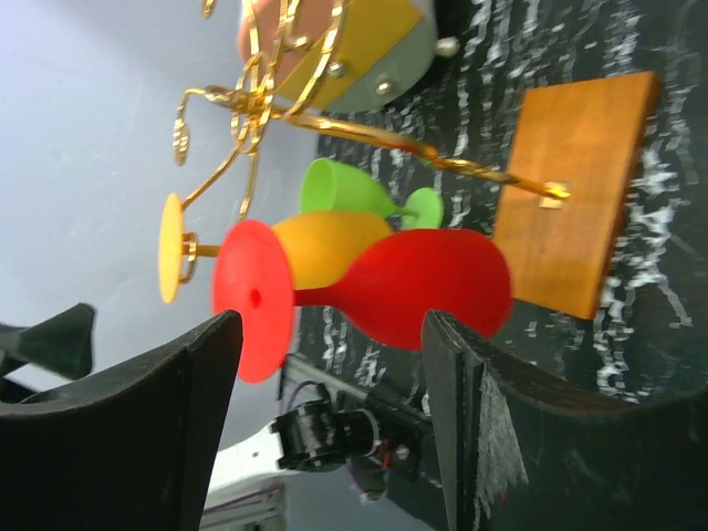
Question: the depth at pixel [576, 34]?
Answer: It's roughly 42.7 cm from the lens.

Question: how much further back is pixel [522, 56] compared to pixel [443, 328]
Answer: Pixel [522, 56] is 35.5 cm farther back.

Question: What's the range from the camera to pixel [403, 445]?
Answer: About 57.3 cm from the camera.

Question: Pixel [302, 103] closer than pixel [311, 347]? Answer yes or no.
Answer: Yes

